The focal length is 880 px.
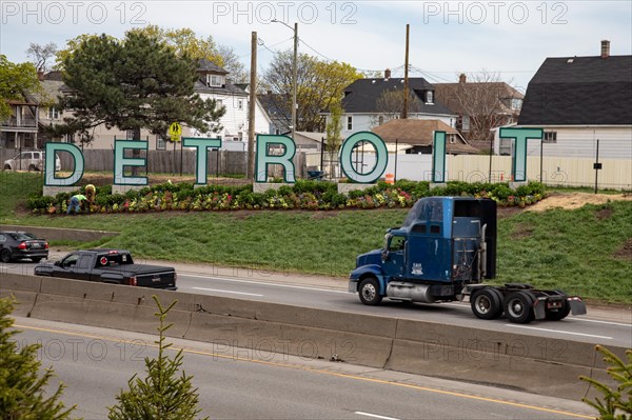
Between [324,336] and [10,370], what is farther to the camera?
[324,336]

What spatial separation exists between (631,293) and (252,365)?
15.0m

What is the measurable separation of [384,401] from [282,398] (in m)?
1.66

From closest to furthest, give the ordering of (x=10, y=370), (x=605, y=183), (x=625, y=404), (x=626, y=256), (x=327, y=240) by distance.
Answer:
(x=625, y=404) < (x=10, y=370) < (x=626, y=256) < (x=327, y=240) < (x=605, y=183)

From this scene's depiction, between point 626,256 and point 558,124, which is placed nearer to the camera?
point 626,256

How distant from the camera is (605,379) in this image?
1380 centimetres

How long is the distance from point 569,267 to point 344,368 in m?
15.6

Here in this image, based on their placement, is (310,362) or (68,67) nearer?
(310,362)

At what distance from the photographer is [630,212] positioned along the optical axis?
33344 millimetres

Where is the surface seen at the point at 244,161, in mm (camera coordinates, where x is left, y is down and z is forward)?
(5136, -3500, 63594)

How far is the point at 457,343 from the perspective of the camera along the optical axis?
15.8 metres

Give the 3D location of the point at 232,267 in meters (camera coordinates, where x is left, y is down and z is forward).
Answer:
(3.44, 2.38, 36.19)

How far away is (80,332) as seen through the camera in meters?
20.9

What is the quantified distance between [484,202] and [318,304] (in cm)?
563

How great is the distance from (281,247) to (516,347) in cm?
2294

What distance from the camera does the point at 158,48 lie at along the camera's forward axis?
2432 inches

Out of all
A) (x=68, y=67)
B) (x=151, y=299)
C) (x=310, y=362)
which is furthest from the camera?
(x=68, y=67)

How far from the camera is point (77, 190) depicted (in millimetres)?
49906

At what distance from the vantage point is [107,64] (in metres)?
59.3

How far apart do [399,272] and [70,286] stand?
9024 mm

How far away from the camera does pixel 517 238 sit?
33594 millimetres

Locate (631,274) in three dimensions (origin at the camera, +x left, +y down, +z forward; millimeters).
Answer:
(-10246, 2087, 28594)

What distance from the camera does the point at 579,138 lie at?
5741cm
